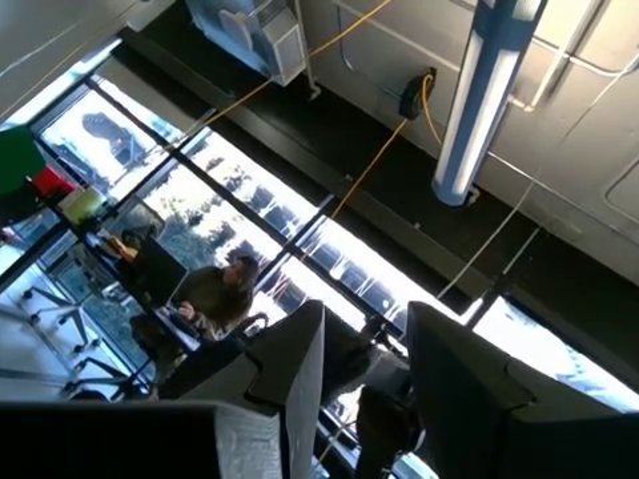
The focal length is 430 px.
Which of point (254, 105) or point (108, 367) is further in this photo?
point (254, 105)

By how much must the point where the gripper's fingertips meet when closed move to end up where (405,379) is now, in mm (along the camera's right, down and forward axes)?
(82, 132, 355)

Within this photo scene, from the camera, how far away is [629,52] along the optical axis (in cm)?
200.8

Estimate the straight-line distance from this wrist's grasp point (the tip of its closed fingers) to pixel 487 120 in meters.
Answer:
2.080

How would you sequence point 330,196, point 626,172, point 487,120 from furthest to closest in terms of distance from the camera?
1. point 330,196
2. point 626,172
3. point 487,120

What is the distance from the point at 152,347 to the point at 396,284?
188.1 cm

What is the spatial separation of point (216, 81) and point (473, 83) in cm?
282.1

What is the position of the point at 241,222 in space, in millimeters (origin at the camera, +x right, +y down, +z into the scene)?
(-658, -140, 3663)

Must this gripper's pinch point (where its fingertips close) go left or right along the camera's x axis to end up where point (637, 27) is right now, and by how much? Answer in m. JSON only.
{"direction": "right", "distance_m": 1.414}

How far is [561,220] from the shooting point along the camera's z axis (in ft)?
10.506

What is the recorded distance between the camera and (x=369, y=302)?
3.414 meters

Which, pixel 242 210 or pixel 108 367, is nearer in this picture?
pixel 108 367

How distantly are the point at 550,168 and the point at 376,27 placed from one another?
1533 mm

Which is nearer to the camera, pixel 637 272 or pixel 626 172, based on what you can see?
pixel 626 172

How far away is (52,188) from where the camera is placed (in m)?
2.359

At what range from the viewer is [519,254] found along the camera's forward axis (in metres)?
3.353

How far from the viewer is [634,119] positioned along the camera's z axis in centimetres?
223.9

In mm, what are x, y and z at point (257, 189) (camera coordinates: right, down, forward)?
(-536, -433, 3755)

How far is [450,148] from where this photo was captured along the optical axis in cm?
225.4

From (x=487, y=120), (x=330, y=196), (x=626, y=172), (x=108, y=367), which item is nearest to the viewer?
(x=487, y=120)

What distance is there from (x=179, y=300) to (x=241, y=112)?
2039 mm

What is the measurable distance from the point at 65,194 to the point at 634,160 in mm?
3182

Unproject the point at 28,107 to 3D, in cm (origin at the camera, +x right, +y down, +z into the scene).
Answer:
(-257.8, -117.4, 381.8)

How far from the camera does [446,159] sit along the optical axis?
7.717ft

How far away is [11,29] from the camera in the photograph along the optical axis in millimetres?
3340

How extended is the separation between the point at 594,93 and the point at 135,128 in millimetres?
3586

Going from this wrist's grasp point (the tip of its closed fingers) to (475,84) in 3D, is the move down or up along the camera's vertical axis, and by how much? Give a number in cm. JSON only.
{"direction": "up", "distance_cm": 66.4}
